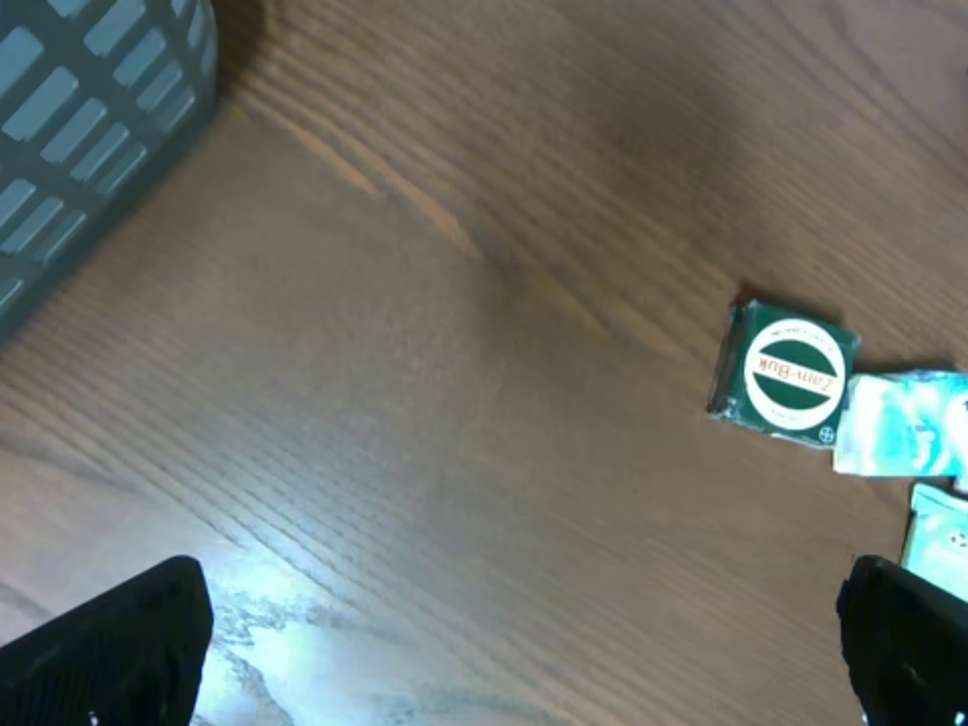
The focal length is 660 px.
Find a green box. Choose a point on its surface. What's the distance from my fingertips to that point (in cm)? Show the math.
Where the fingertips would meet: pixel (513, 596), depth ≈ 9.5 cm
Green box: pixel (785, 353), depth ≈ 33.0 cm
Ahead = object depth − fingertip depth = 33.0 − 9.5 = 23.5 cm
Right of the fingertips ≈ 13.5 cm
Down from the fingertips ≈ -3.9 cm
Straight-line distance = √(ahead² + right² + down²) = √(23.5² + 13.5² + (-3.9)²) = 27.4 cm
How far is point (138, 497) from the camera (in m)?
0.30
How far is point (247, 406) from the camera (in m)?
0.32
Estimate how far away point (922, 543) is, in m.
0.35
